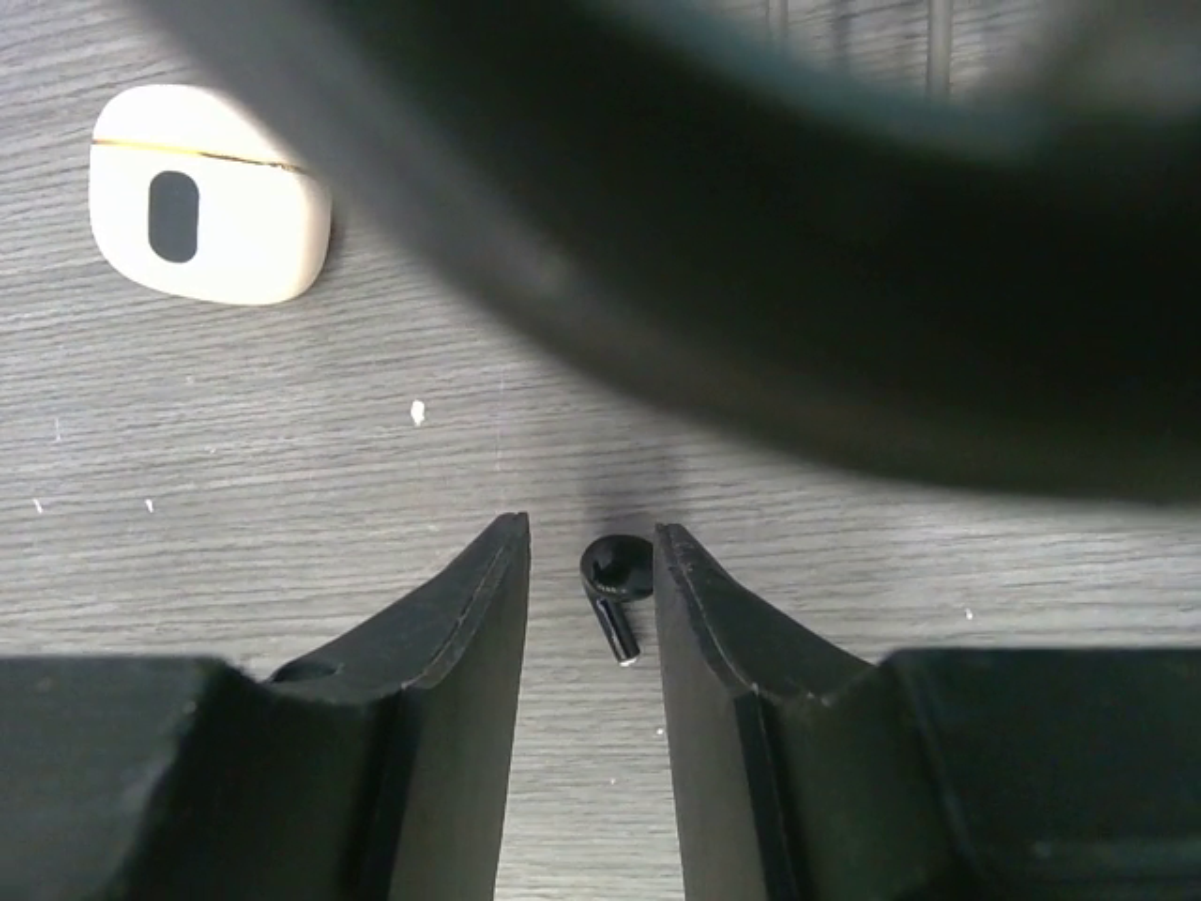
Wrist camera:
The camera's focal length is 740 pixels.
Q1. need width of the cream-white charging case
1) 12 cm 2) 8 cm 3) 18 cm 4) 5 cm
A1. 4

